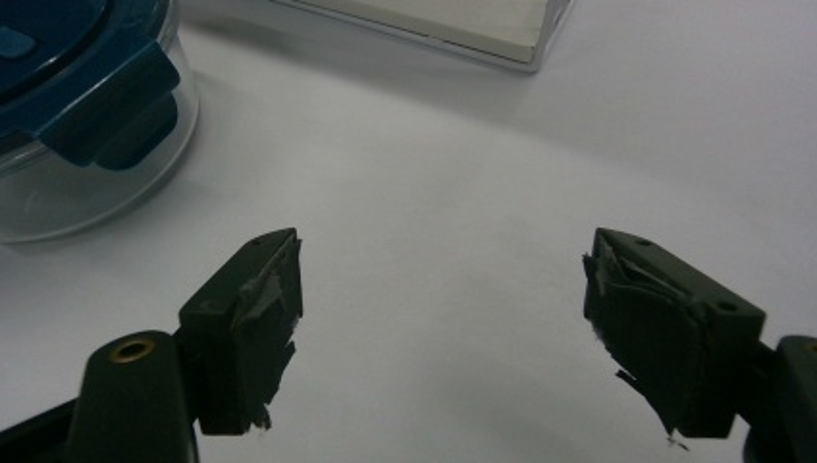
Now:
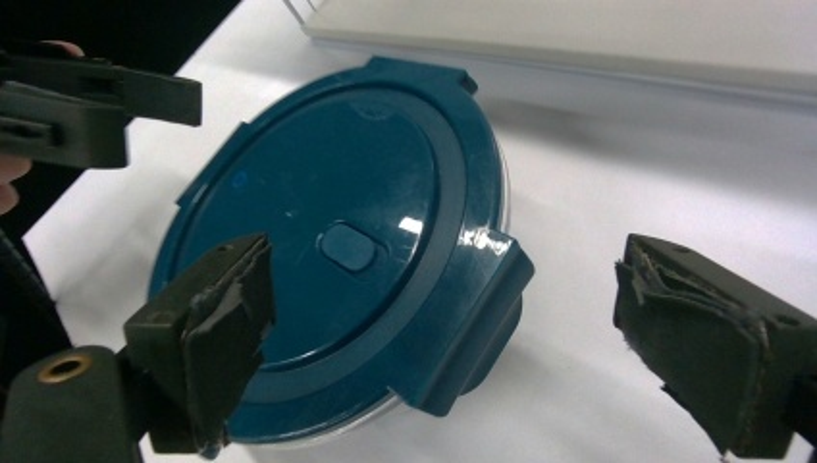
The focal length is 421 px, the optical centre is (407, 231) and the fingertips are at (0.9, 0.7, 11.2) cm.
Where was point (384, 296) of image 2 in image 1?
[33, 72]
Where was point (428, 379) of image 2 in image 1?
[53, 119]
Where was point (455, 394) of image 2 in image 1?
[93, 153]
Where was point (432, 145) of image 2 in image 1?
out of view
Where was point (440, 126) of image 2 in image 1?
out of view
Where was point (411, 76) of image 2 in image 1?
out of view
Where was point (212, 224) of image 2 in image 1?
out of view
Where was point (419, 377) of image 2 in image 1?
[44, 117]
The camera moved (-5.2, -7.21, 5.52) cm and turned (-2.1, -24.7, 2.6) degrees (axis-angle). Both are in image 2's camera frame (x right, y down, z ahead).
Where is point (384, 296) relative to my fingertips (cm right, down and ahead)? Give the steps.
In image 1: (33, 72)
Lens distortion: small
Without the rotation = (33, 72) rotated by (2.1, 24.7, -2.6) degrees = (271, 102)
Disparity in y = 102 - 296 = -194 px
Pixels from centre = 102 - 231 = -129 px
Depth = (focal length * move down - pixels from centre * move ahead) / disparity = (421 * (-7.21) - (-129) * 5.52) / (-194) = (-3035.41 - (-712.08)) / (-194) = -2323.33 / (-194) = 12.0 cm
Right of the camera = (x - centre x) * depth / focal length = (384 - 407) * 12.0 / 421 = -0.7 cm
Down from the camera = (y - centre y) * depth / focal length = (296 - 231) * 12.0 / 421 = 1.9 cm
Offset = (right, down, depth) - fingertips = (-0.7, 1.9, 12.0) - (0.9, 0.7, 11.2) = (-1.6, 1.2, 0.8) cm
If I closed now, would that point be between the fingertips? maybe
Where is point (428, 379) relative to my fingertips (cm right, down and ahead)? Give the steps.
In image 1: (53, 119)
Lens distortion: small
Without the rotation = (53, 119) rotated by (2.1, 24.7, -2.6) degrees = (286, 137)
Disparity in y = 137 - 379 = -242 px
Pixels from centre = 137 - 231 = -94 px
Depth = (focal length * move down - pixels from centre * move ahead) / disparity = (421 * (-7.21) - (-94) * 5.52) / (-242) = (-3035.41 - (-518.88)) / (-242) = -2516.53 / (-242) = 10.4 cm
Right of the camera = (x - centre x) * depth / focal length = (428 - 407) * 10.4 / 421 = 0.5 cm
Down from the camera = (y - centre y) * depth / focal length = (379 - 231) * 10.4 / 421 = 3.7 cm
Offset = (right, down, depth) - fingertips = (0.5, 3.7, 10.4) - (0.9, 0.7, 11.2) = (-0.4, 3.0, -0.8) cm
If I closed now, would that point be between the fingertips? no
